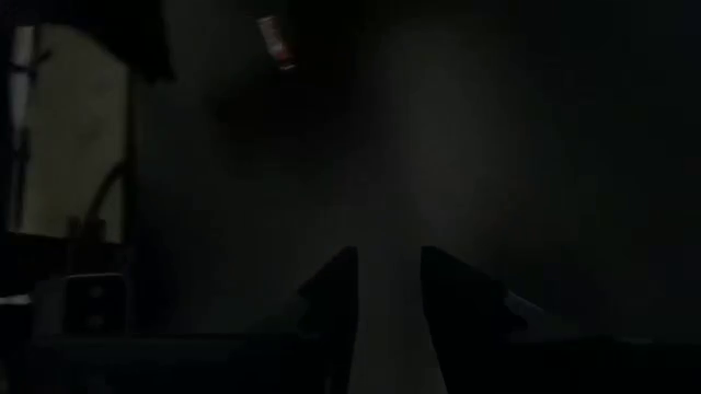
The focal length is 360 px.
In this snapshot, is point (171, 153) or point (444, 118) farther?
point (171, 153)

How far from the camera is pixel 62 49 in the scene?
345 mm

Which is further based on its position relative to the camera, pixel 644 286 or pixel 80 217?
pixel 80 217

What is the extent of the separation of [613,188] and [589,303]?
0.179 ft

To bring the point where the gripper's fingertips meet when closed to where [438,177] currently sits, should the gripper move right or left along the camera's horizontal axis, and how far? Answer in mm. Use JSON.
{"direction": "right", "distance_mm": 36}

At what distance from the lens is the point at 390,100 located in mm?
212

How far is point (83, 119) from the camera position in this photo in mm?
316

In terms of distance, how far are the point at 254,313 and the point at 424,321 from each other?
106 mm

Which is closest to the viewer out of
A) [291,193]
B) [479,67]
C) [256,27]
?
[479,67]

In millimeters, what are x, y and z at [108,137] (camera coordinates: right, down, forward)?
(-207, -52, 299)

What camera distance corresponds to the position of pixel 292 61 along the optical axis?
24.3 centimetres

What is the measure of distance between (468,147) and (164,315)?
0.229 metres

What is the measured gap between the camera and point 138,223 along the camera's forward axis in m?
0.271

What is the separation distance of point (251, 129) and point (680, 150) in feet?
0.773

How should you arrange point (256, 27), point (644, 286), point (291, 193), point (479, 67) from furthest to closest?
point (256, 27) > point (291, 193) > point (479, 67) > point (644, 286)

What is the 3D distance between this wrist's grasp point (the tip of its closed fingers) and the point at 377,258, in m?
0.092

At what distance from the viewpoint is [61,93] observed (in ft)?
1.094

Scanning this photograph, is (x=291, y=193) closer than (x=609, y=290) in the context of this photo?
No

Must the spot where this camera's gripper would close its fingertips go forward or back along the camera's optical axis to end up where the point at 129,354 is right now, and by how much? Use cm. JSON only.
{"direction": "back", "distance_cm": 7.4}

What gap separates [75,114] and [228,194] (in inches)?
7.84

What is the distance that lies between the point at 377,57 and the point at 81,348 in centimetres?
21.6

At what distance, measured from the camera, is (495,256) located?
178 millimetres

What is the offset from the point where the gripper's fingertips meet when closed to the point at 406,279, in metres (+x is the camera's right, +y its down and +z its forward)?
(0.019, 0.025, 0.083)

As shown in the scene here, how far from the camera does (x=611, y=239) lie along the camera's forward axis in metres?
0.162

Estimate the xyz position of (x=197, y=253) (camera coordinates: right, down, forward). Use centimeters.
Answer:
(-10.7, 3.8, 24.6)

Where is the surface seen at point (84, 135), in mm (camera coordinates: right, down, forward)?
(-237, -56, 312)

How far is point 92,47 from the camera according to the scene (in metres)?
0.328
